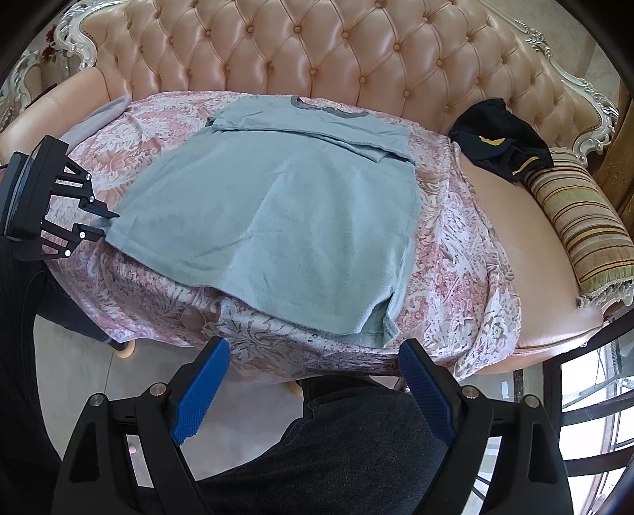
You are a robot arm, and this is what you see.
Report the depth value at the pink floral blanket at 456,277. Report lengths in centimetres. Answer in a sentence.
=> Measured from the camera, the pink floral blanket at 456,277 is 25.8cm away.
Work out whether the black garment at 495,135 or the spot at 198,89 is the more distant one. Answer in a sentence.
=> Between the black garment at 495,135 and the spot at 198,89, the greater distance from the camera belongs to the spot at 198,89.
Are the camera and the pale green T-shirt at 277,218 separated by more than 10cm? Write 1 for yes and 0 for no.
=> 1
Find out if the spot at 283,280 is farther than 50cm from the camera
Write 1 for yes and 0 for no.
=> 0
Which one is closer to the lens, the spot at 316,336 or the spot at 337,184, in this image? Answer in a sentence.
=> The spot at 316,336 and the spot at 337,184 differ in depth, and the closer of them is the spot at 316,336.
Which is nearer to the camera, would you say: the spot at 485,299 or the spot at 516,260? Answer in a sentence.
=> The spot at 485,299 and the spot at 516,260 differ in depth, and the closer of them is the spot at 485,299.
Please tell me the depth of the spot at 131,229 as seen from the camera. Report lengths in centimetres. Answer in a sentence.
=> The distance from the camera to the spot at 131,229 comes out to 20.7cm.
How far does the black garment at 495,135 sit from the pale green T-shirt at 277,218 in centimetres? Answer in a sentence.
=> Measured in 3D, the distance from the pale green T-shirt at 277,218 to the black garment at 495,135 is 69.7cm.
